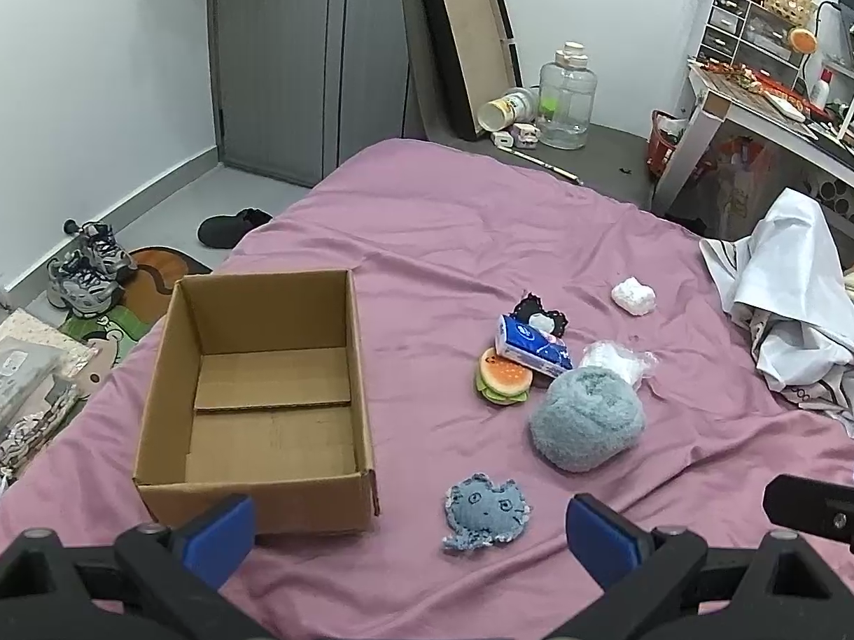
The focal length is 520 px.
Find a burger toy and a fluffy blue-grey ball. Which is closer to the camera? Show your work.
Burger toy: at (505, 377), depth ≈ 45.4 cm
Fluffy blue-grey ball: at (587, 417), depth ≈ 38.0 cm
Comparison: 38.0 < 45.4
Closer: fluffy blue-grey ball
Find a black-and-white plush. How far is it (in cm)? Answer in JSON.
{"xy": [540, 317], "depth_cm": 50.5}
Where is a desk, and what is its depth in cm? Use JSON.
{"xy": [712, 103], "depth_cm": 59.4}
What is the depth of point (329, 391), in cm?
45.3
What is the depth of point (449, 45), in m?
0.812
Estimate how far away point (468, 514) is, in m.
0.378
